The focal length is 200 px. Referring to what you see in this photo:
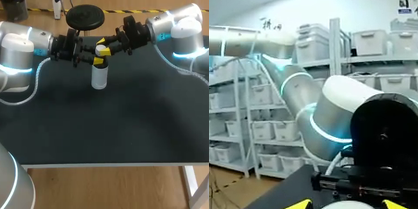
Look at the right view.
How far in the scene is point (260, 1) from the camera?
9.148 ft

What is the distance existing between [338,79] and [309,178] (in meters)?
0.374

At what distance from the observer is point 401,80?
5.175 ft

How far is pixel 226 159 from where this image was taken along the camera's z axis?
2.612 metres

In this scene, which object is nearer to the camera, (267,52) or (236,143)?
(267,52)

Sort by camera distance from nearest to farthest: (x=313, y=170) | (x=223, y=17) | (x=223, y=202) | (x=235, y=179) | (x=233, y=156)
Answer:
(x=313, y=170), (x=223, y=202), (x=235, y=179), (x=233, y=156), (x=223, y=17)

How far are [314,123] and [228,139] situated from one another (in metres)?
2.497

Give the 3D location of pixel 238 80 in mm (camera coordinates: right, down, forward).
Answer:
(-995, -343, 2425)

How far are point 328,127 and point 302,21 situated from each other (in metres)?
2.556

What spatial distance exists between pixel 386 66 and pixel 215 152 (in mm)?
2698

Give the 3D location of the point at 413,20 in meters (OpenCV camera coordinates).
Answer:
(1.117, -1.041, 1.935)

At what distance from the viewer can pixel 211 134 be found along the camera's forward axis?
2.740 metres

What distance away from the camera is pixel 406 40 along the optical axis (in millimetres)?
1598

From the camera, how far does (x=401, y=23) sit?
6.581ft

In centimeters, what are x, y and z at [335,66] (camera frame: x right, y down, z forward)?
(19.8, -36.9, 183.4)

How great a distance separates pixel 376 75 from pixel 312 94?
4.411ft

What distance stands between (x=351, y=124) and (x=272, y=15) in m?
3.061

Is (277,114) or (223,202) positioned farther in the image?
(277,114)

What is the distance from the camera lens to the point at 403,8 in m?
1.977

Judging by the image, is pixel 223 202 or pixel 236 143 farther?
pixel 236 143

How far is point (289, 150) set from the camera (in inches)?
88.67

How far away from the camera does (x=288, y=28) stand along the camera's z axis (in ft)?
8.856

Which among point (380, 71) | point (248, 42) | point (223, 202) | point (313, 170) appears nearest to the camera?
point (248, 42)
